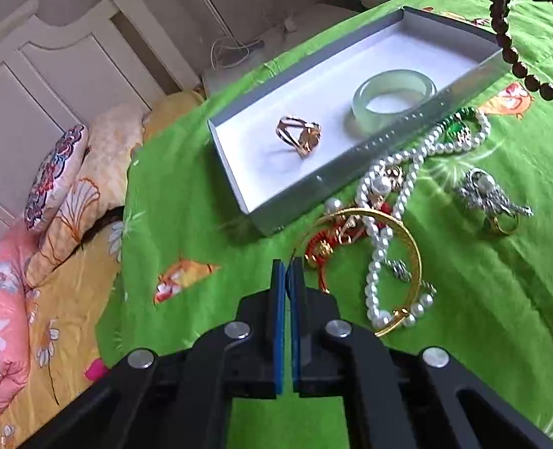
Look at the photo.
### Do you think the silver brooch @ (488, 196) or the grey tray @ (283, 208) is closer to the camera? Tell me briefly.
the silver brooch

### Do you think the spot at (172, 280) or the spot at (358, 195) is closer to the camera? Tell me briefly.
the spot at (358, 195)

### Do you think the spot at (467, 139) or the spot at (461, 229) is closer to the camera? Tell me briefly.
the spot at (461, 229)

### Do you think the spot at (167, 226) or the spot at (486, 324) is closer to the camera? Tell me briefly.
the spot at (486, 324)

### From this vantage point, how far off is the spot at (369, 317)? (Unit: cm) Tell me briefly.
Estimated at 16.9 centimeters.

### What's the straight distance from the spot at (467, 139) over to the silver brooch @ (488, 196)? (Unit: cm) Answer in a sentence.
I'd say 6.4 centimeters.

